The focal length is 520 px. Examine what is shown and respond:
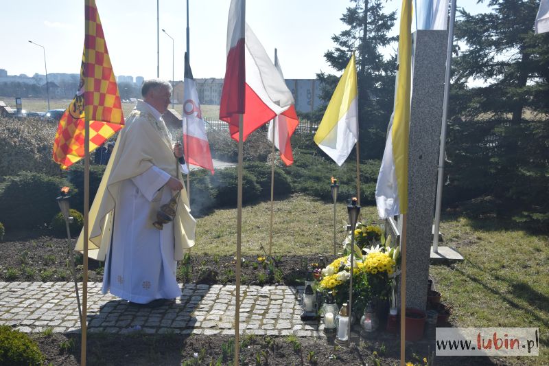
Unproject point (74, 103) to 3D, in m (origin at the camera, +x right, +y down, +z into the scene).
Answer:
(-1.85, -0.74, 4.82)

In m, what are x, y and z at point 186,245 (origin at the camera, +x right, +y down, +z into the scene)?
(-1.05, 0.74, 6.19)

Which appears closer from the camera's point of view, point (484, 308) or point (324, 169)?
point (484, 308)

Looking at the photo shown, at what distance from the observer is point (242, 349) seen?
4.75m

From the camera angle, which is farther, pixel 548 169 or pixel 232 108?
pixel 548 169

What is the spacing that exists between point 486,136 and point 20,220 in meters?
9.78

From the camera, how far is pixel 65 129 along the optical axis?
5.07 meters

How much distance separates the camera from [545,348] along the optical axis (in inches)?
188

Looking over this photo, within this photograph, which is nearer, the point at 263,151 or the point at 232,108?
the point at 232,108

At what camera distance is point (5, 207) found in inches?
390

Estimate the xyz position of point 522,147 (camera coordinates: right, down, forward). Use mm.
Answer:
(4903, -705, 10312)

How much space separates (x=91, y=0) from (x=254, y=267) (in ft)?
14.1

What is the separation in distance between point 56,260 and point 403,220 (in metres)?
5.65

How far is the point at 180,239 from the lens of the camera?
5984 millimetres

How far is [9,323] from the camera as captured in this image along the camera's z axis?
538 cm

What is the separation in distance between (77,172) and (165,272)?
6.19 meters

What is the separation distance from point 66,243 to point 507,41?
9.82 m

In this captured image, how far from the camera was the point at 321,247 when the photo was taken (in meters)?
8.79

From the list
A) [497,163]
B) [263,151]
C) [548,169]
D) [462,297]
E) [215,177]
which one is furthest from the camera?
[263,151]

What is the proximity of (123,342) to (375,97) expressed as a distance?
15942mm

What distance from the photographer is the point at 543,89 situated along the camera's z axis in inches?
379

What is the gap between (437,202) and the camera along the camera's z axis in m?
7.76

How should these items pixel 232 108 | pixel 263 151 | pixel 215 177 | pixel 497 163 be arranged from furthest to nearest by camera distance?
pixel 263 151 → pixel 215 177 → pixel 497 163 → pixel 232 108
